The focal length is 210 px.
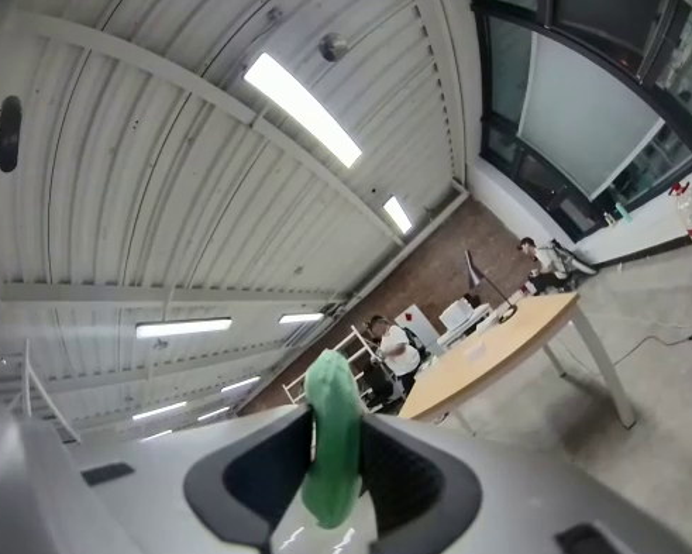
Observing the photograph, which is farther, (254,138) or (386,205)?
(386,205)

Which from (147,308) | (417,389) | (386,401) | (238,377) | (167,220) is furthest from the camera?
(238,377)

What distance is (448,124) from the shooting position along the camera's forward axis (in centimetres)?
273.5

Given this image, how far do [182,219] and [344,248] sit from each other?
2640mm

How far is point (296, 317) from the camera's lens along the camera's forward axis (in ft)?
12.73

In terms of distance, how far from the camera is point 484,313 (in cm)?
236.4

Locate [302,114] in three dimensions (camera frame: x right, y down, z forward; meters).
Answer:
(-0.292, -1.143, 1.311)

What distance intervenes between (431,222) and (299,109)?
3.81 meters

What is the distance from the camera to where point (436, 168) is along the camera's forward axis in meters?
3.50

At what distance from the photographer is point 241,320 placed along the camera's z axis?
11.451 ft

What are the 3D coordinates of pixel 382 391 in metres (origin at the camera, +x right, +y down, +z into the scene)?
(0.796, 2.401, 4.084)

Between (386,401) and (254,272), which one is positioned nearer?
(254,272)

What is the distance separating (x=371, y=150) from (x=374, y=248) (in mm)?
2362

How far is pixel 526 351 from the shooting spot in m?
0.68

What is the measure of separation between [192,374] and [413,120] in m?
6.01

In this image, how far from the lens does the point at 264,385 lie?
5696 millimetres

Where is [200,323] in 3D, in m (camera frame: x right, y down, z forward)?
(-1.792, 0.540, 2.265)

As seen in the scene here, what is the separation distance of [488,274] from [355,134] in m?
3.79

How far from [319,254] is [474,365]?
2.92 meters

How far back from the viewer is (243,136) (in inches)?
52.32

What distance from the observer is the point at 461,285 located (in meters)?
4.34

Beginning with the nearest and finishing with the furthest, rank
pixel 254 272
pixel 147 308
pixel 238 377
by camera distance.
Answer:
pixel 147 308, pixel 254 272, pixel 238 377

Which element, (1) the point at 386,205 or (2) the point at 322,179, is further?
(1) the point at 386,205
